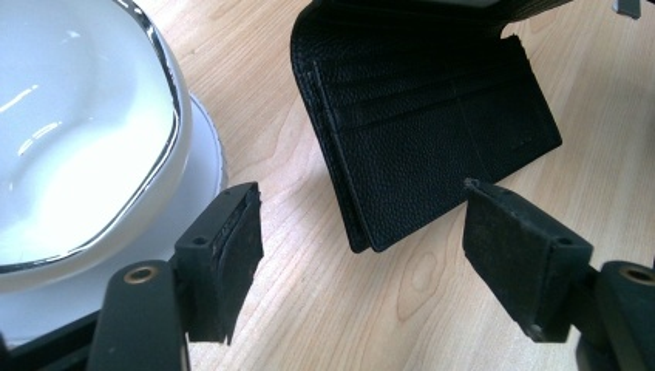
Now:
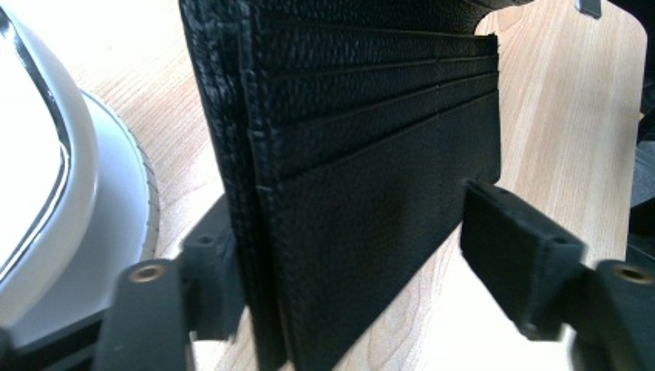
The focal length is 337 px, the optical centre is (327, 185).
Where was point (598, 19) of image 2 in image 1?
[637, 19]
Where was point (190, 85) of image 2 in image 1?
[254, 81]
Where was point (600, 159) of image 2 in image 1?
[633, 151]
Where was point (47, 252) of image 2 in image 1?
[163, 182]
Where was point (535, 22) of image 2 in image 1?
[568, 24]
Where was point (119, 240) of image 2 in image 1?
[199, 195]
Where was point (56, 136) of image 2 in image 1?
[171, 102]
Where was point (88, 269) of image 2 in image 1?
[176, 216]
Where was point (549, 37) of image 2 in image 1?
[582, 38]
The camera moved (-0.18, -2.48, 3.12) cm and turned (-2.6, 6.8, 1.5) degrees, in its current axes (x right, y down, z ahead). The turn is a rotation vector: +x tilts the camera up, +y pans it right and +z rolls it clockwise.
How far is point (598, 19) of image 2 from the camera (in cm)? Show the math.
Same point in image 1: (637, 19)
Lens distortion: small
Without the rotation = (637, 19) rotated by (2.6, -6.8, -1.5) degrees = (572, 9)
Disparity in x = 572 - 598 = -26 px
Pixels from centre = 572 - 327 = 245 px
Depth = (focal length * move right - pixels from centre * move ahead) / disparity = (337 * (-0.18) - 245 * 3.12) / (-26) = (-60.66 - 764.4) / (-26) = -825.06 / (-26) = 31.7 cm
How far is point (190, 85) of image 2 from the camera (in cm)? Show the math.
Same point in image 1: (254, 81)
Lens distortion: small
Without the rotation = (254, 81) rotated by (2.6, -6.8, -1.5) degrees = (206, 63)
Disparity in y = 63 - 85 = -22 px
Pixels from centre = 63 - 185 = -122 px
Depth = (focal length * move down - pixels from centre * move ahead) / disparity = (337 * (-2.48) - (-122) * 3.12) / (-22) = (-835.76 - (-380.64)) / (-22) = -455.12 / (-22) = 20.7 cm
